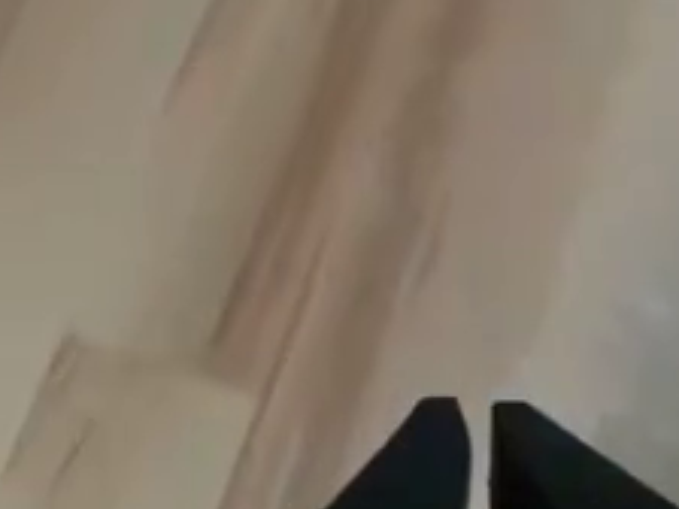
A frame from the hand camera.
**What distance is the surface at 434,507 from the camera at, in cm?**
7.6 cm from the camera.

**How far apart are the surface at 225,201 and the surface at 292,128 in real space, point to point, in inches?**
Just about 0.8 in.

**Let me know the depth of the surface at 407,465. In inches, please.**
3.3 in or so.

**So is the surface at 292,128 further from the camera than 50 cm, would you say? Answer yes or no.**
No.

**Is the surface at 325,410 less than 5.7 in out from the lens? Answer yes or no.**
No.

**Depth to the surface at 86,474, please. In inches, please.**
Depth: 7.5 in.

